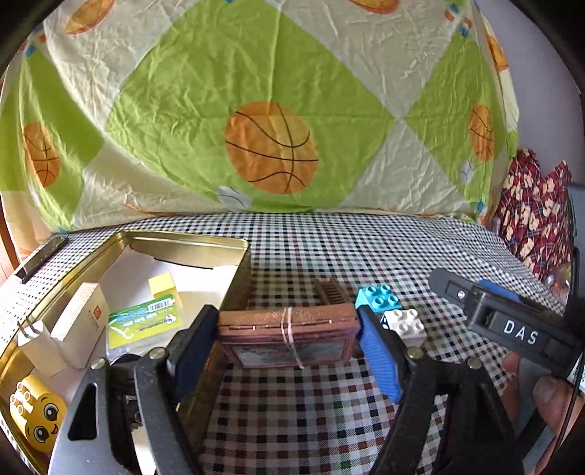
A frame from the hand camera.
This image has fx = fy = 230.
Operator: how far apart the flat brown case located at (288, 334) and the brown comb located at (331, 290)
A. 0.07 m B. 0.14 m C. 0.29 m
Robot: B
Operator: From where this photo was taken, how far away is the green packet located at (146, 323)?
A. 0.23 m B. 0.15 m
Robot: B
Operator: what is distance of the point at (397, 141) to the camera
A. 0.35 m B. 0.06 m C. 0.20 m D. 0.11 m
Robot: A
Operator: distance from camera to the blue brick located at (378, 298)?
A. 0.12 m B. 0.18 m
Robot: B
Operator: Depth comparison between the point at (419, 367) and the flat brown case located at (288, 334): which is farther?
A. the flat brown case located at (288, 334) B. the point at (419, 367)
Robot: A
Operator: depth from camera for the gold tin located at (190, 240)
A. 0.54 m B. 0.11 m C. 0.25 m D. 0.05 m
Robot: C
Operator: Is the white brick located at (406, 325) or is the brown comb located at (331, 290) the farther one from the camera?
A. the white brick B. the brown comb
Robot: B
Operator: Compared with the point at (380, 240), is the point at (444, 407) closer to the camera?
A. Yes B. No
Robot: A
